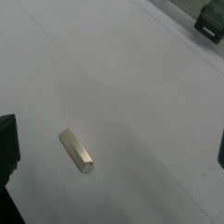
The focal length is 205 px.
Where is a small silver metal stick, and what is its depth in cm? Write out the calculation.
Pixel: (76, 150)
Edge pixels: (64, 131), (89, 170)
Span in the image = sqrt((89 - 64)^2 + (170 - 131)^2) = 46 px
True span: about 3.8 cm
Distance = focal length * true span / span in the image = 205 * 3.8 / 46 = 16.9 cm
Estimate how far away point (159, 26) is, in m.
0.199
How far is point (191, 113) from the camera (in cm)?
16.8
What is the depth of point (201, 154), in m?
0.157
